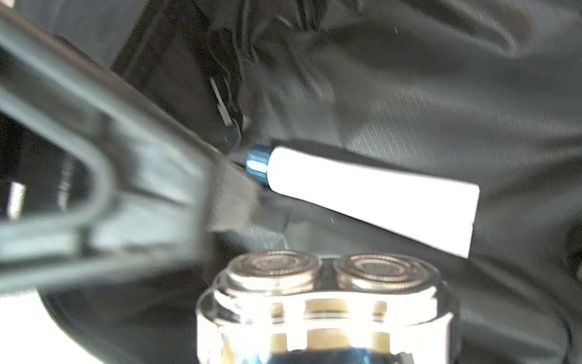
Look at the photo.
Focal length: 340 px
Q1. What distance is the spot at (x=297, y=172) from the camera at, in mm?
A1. Around 250 millimetres

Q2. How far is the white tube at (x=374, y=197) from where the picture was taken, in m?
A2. Around 0.237 metres

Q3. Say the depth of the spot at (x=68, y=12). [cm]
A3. Around 43.4 centimetres

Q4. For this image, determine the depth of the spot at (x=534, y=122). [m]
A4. Around 0.220 metres

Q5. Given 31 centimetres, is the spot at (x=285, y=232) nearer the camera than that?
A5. Yes

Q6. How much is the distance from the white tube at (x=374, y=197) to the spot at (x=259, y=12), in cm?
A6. Around 16.6 centimetres

